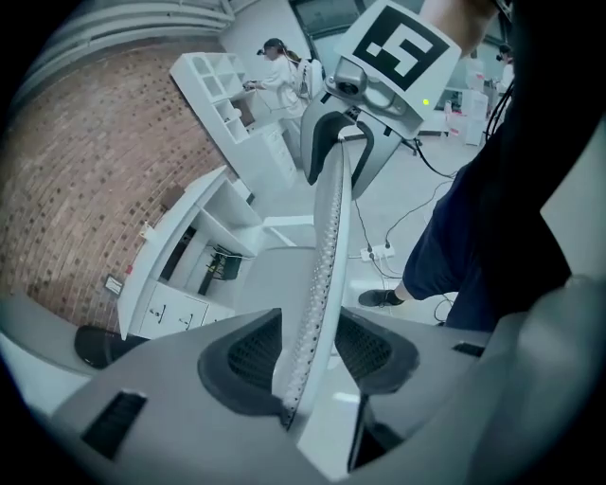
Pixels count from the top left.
**How far into the scene is the spot at pixel column 221, row 279, counting from the camera, in m? Answer in a sentence.**
Its depth is about 1.22 meters.

**what depth is the spot at pixel column 271, row 109 at
Measure in m. Answer in a sentence.**
The spot at pixel column 271, row 109 sits about 1.63 meters away.

**How far into the scene is the spot at pixel column 291, row 171, counting from the camera, in m? Tell me briefly.**
1.70 meters, roughly.

**How far is the spot at pixel column 291, row 171 to the spot at pixel column 366, row 214, in m? Answer in a sentence.**
They're about 1.11 meters apart.

**How far off is the spot at pixel column 286, row 172 from whoever took this picture, in m? Tell me briefly.**
1.58 meters or so.

